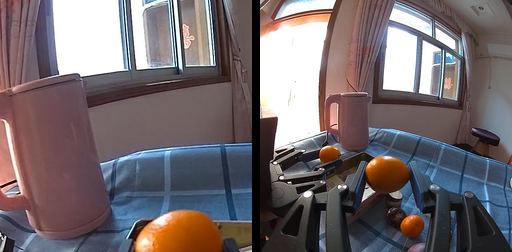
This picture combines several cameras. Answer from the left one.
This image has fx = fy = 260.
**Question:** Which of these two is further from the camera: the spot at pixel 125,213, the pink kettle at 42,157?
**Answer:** The spot at pixel 125,213

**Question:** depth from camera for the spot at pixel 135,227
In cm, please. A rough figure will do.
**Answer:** Approx. 28 cm

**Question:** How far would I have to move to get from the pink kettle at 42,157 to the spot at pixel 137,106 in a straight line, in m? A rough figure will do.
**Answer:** Approx. 1.19 m

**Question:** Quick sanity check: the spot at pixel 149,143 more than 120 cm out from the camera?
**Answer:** Yes

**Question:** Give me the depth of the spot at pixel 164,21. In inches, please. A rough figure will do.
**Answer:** Approx. 71 in

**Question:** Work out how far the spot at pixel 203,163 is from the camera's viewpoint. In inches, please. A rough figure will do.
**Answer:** Approx. 17 in

